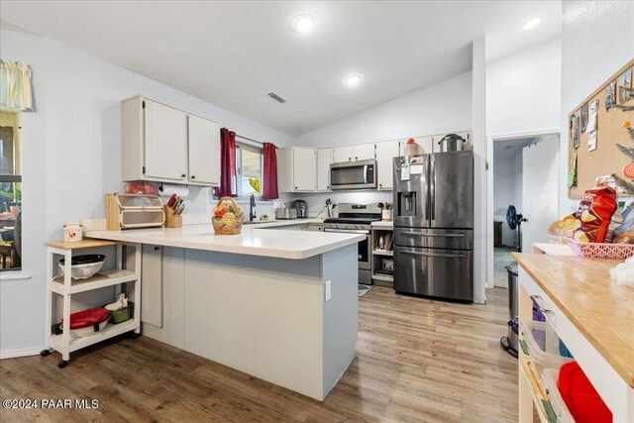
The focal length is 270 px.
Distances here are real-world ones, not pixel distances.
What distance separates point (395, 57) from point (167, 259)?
3.24 m

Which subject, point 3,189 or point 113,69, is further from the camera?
point 113,69

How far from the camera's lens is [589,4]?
169 centimetres

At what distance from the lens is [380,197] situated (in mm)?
4406

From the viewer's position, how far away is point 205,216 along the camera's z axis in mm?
3393

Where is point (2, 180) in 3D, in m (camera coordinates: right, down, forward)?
(-2.44, -0.24, 2.08)

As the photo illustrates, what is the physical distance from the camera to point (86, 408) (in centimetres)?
151

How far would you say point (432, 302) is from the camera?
3.17m

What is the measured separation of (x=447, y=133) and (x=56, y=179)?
176 inches

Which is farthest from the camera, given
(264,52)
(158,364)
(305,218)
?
(305,218)

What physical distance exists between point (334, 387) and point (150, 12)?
2976 mm

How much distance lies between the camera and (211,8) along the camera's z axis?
83.5 inches

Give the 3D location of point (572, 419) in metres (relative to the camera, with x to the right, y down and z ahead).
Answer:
(0.67, 0.54, 0.70)

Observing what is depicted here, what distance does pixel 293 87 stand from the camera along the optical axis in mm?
3516

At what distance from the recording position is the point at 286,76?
10.6 ft

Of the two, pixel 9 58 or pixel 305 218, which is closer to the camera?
pixel 9 58

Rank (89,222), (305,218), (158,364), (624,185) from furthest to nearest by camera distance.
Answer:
(305,218)
(89,222)
(158,364)
(624,185)

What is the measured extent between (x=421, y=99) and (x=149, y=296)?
4321 mm

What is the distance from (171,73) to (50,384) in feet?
9.06

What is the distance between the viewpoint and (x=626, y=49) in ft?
4.28

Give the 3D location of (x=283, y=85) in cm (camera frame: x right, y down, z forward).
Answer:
(-43, -161, 343)

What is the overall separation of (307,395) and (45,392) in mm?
1605
